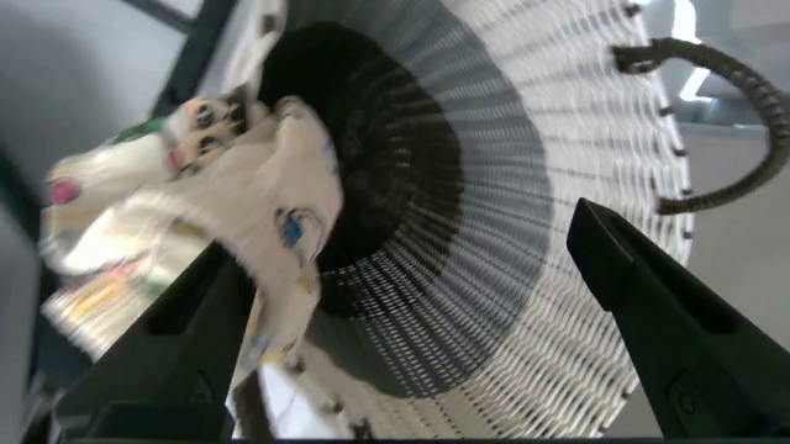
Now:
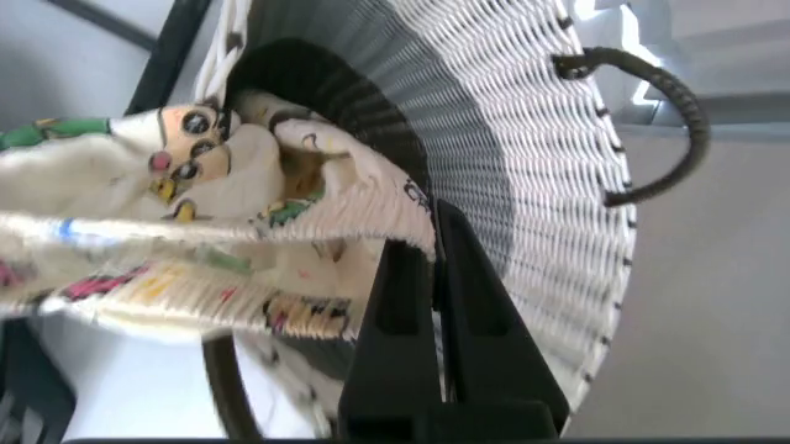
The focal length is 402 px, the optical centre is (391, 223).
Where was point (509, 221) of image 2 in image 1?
[547, 222]
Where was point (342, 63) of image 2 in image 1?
[378, 50]
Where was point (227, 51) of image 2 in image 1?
[263, 33]
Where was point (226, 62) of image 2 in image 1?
[261, 45]
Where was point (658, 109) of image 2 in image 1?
[711, 106]
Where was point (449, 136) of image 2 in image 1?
[486, 130]
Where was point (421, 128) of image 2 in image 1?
[456, 121]
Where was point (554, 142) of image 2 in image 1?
[605, 141]
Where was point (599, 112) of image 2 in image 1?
[661, 111]
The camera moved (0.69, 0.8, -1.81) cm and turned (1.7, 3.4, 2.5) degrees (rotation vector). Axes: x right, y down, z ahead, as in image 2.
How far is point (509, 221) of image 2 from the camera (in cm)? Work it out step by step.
In image 1: (547, 222)
Lens distortion: small
Corrected for the turn = (547, 222) rotated by (-1.7, -3.4, -2.5) degrees = (520, 228)
Parallax in x = 520 - 509 = 11 px
Pixels from centre = 520 - 391 = 129 px
Depth = (focal length · move right - pixels from centre · move ahead) / parallax = (402 · 0.69 - 129 · (-1.81)) / 11 = (277.38 - (-233.49)) / 11 = 510.87 / 11 = 46.4 cm
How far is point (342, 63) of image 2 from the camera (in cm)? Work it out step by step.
In image 1: (378, 50)
Lens distortion: small
Corrected for the turn = (378, 50) rotated by (-1.7, -3.4, -2.5) degrees = (347, 65)
Parallax in x = 347 - 342 = 5 px, too small to triangulate
Estimated depth ≈ 49.3 cm
